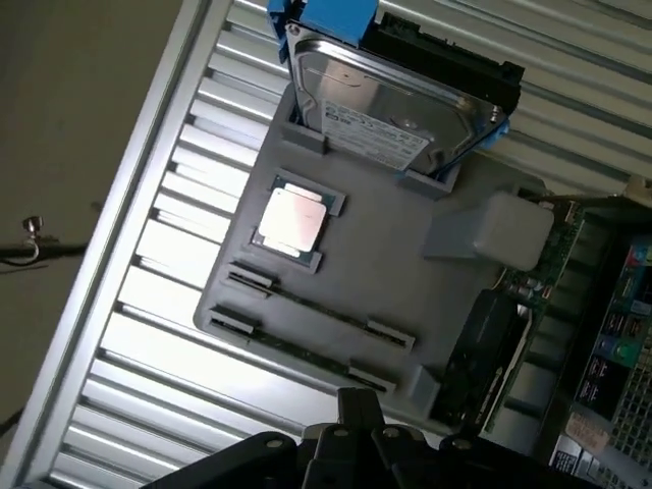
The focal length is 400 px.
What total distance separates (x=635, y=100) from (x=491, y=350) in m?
0.245

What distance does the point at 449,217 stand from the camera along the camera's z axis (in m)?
0.256

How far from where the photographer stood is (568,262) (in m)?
0.316

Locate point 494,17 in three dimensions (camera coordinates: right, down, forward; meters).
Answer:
(0.137, -0.187, 0.321)

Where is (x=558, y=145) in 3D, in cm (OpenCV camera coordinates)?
(18.7, -8.3, 31.8)

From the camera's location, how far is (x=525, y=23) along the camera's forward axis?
320mm

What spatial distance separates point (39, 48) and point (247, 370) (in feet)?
4.637

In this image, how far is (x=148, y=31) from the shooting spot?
120.1 centimetres

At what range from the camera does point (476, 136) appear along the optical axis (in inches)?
7.30

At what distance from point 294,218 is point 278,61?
0.131 meters

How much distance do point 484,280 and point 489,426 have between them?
0.367 feet

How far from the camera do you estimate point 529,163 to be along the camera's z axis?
318 mm

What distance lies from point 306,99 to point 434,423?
0.735ft

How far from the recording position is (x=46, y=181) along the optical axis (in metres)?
1.209

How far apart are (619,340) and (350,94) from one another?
252 millimetres

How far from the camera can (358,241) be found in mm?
308

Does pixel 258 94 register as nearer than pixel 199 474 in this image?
No

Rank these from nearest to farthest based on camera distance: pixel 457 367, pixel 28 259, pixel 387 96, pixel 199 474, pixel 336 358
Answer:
pixel 199 474 → pixel 387 96 → pixel 457 367 → pixel 336 358 → pixel 28 259

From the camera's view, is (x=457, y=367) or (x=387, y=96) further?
(x=457, y=367)

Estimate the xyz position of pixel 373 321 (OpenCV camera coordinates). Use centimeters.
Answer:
(3.5, 5.2, 29.0)

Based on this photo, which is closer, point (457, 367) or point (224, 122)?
point (457, 367)

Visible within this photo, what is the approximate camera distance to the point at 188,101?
12.56 inches

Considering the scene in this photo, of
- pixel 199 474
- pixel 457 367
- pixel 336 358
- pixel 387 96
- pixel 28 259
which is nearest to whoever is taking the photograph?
pixel 199 474
